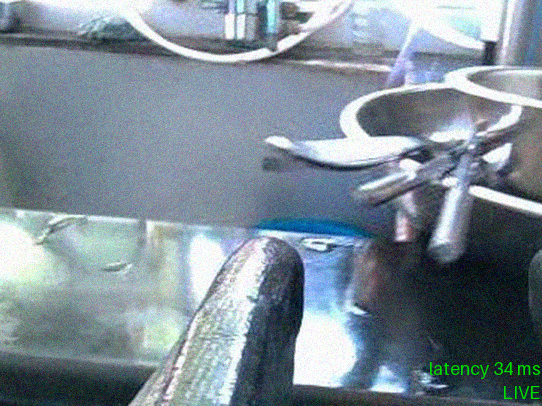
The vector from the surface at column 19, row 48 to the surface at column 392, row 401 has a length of sixty-two centimetres.
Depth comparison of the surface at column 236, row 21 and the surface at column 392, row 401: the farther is the surface at column 236, row 21.
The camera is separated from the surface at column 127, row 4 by fifty-nine centimetres.
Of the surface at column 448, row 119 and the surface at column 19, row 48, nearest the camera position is the surface at column 448, row 119.
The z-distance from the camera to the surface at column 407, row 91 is twenty-six centimetres.
